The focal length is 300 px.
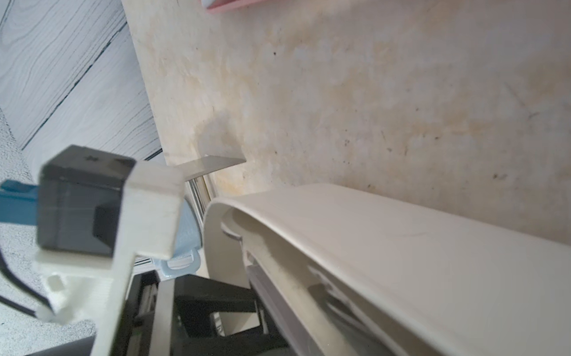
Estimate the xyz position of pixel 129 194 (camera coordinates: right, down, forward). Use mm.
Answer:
(-51, 5, 96)

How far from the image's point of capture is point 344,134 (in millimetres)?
170

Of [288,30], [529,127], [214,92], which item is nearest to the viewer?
[529,127]

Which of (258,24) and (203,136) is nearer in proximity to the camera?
(258,24)

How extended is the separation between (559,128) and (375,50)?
74mm

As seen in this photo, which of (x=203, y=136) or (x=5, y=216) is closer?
(x=5, y=216)

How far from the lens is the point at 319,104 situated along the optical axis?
0.182 m

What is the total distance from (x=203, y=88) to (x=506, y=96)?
297mm

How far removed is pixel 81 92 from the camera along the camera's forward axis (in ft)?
1.797

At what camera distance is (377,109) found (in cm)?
14.6

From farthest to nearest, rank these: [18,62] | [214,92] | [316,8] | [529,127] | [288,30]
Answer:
[18,62]
[214,92]
[288,30]
[316,8]
[529,127]

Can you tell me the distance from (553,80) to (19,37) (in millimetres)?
675

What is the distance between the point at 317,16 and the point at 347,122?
5.4 centimetres

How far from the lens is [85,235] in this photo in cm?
9.8

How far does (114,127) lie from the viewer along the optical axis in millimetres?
588

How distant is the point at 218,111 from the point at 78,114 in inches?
15.48

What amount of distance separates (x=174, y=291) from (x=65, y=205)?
76mm

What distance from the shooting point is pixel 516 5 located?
93 mm

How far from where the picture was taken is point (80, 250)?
0.099 m

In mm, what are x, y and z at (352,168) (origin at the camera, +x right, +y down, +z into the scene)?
(38, -4, 172)

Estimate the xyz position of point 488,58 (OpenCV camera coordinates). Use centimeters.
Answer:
(6.7, -3.6, 10.3)

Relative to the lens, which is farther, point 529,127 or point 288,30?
point 288,30

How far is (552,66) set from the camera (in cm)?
9.0
